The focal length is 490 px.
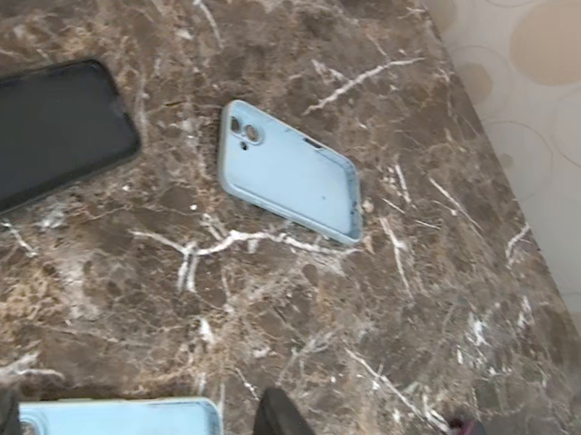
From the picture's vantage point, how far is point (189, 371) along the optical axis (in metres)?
0.307

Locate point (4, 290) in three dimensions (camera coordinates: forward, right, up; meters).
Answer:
(0.233, -0.148, -0.039)

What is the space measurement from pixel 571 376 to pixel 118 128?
1.865 ft

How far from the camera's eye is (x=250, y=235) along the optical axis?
1.230 ft

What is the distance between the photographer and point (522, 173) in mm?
785

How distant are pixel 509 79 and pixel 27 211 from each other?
700 millimetres

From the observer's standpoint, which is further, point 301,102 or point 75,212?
point 301,102

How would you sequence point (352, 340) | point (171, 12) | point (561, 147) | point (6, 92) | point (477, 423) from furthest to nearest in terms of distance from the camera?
point (561, 147) → point (477, 423) → point (352, 340) → point (171, 12) → point (6, 92)

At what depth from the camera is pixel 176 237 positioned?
12.77 inches

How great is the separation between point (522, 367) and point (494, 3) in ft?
1.480

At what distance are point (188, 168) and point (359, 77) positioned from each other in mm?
273

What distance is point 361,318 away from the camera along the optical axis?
17.36 inches

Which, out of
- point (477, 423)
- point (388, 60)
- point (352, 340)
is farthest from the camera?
point (388, 60)

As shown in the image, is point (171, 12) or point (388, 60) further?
point (388, 60)

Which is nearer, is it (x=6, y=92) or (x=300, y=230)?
(x=6, y=92)

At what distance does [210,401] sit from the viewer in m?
0.308

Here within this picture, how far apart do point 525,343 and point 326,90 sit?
1.044ft

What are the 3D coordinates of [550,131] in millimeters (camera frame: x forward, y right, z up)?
(758, 320, 112)

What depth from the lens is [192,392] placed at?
306 mm

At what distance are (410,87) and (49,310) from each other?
1.624 feet

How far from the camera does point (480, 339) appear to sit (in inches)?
21.90

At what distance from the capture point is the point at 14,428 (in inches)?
3.32

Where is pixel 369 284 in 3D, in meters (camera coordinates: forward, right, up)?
(0.461, 0.059, -0.050)
